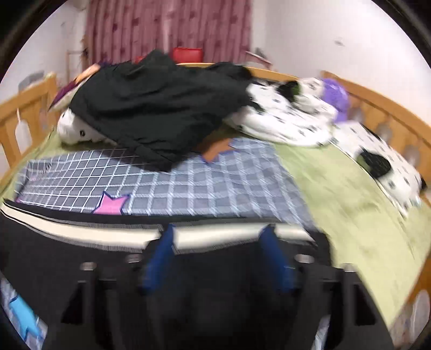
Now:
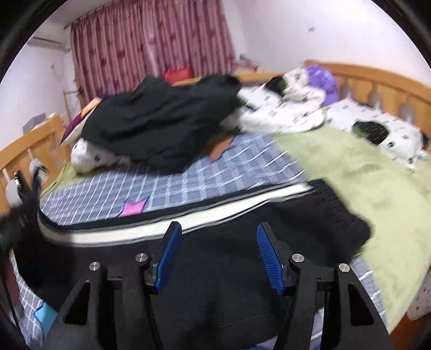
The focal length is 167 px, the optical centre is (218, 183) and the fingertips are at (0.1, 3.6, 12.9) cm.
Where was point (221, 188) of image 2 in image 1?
[212, 201]
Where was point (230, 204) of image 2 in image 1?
[221, 226]
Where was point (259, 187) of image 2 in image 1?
[256, 218]
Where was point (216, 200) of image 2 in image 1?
[206, 217]
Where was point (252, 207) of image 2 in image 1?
[244, 240]
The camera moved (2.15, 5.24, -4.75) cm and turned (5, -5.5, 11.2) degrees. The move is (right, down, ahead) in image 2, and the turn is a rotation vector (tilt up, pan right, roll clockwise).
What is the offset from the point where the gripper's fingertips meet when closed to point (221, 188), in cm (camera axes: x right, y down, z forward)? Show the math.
In image 1: (212, 201)
Lens distortion: small
With the camera's turn undone = (212, 201) rotated by (-5, 5.5, -11.2) degrees = (233, 215)
Shift in y = 215 - 188 = 27 px
Pixels from centre = 215 - 183 = 32 px
Depth = (focal length * move down - pixels from centre * move ahead) / shift = (167 * 5.24 - 32 * (-4.75)) / 27 = (875.08 - (-152)) / 27 = 1027.08 / 27 = 38.0 cm
Right of the camera = (x - centre x) * depth / focal length = (221 - 218) * 38.0 / 167 = 0.7 cm
Down from the camera = (y - centre y) * depth / focal length = (188 - 183) * 38.0 / 167 = 1.1 cm
Offset = (right, down, depth) - fingertips = (0.7, 1.1, 38.0) - (0.1, 3.6, 12.9) = (0.6, -2.5, 25.1) cm
If I closed now, would that point be between the fingertips? no
